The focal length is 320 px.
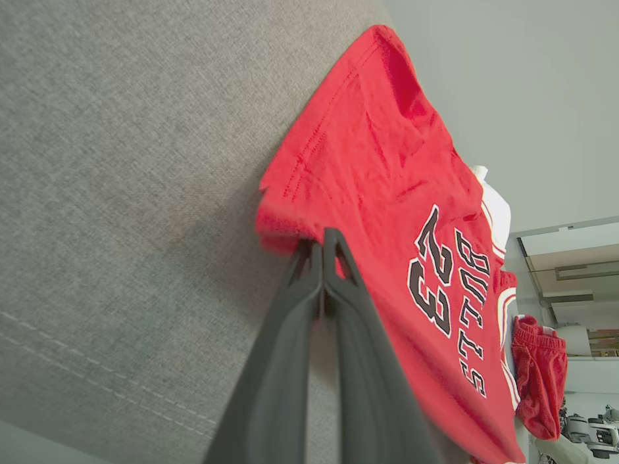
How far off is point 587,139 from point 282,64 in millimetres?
785

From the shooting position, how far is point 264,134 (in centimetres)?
15.9

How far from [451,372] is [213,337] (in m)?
0.157

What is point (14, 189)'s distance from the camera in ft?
0.327

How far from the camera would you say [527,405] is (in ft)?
1.419

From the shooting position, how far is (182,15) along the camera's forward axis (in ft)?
0.437

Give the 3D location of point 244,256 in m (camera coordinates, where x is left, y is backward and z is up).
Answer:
(0.030, -0.151, -0.012)

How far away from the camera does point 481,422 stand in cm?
24.6

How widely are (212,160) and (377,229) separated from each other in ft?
0.401

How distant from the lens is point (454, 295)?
11.68 inches

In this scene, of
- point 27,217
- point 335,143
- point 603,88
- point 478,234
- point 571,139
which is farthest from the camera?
point 571,139

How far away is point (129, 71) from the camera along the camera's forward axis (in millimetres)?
119

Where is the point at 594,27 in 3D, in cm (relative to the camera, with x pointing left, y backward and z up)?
(-49.9, -51.8, 35.7)

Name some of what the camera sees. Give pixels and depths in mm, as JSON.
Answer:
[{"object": "garment", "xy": [364, 158], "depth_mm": 220}]

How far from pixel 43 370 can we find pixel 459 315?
11.79 inches

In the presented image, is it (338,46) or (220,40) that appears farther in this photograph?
(338,46)

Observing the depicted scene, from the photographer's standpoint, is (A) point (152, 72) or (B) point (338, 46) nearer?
(A) point (152, 72)

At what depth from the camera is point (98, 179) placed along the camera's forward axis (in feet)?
0.373
